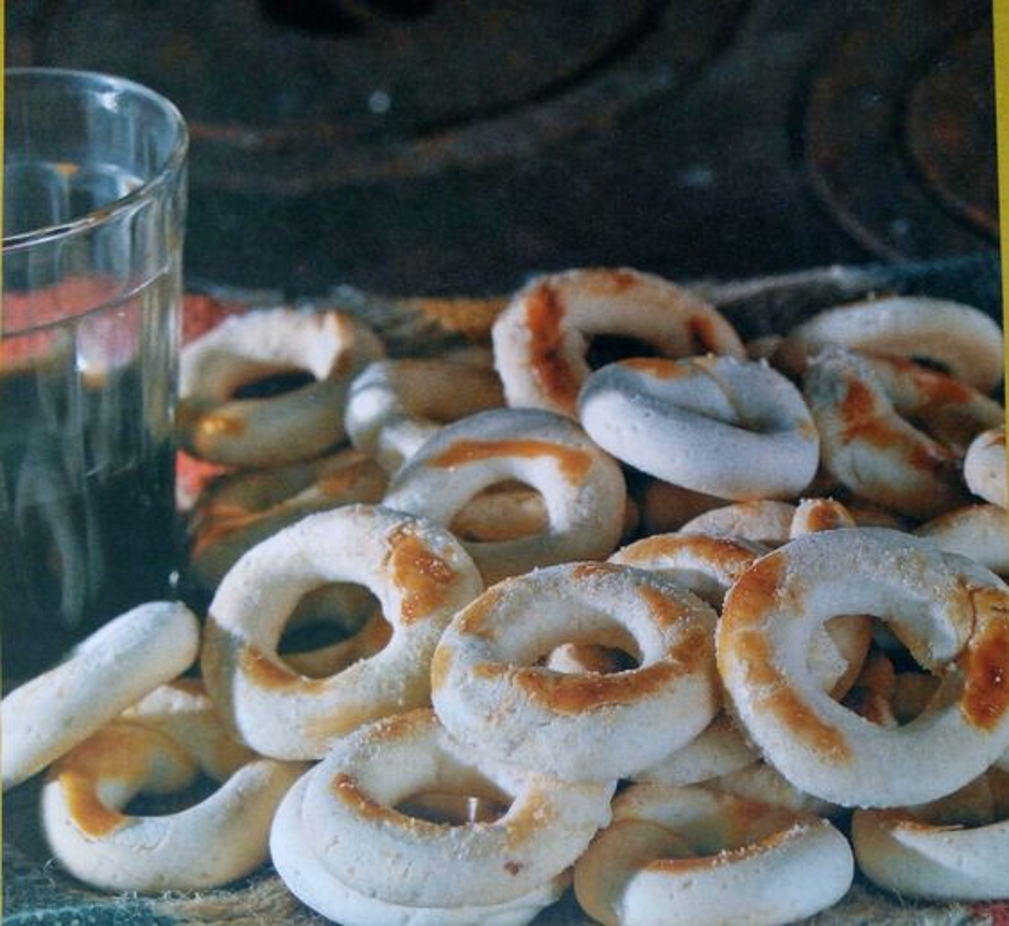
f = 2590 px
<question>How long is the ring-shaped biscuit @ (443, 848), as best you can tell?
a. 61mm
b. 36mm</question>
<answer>a</answer>
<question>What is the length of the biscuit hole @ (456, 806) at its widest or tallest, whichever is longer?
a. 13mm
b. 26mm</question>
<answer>b</answer>
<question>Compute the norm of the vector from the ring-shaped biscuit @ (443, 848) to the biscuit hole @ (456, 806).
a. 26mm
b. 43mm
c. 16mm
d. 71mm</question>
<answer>b</answer>
